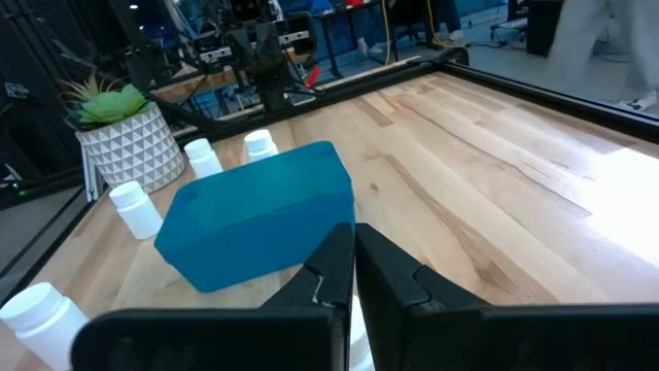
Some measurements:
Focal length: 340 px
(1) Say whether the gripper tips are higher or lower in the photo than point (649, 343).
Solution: higher
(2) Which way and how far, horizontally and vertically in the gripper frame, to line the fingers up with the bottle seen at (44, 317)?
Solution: 23.5 centimeters left, 13.6 centimeters down
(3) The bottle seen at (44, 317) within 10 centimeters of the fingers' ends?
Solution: no
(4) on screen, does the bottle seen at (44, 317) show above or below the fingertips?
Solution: below
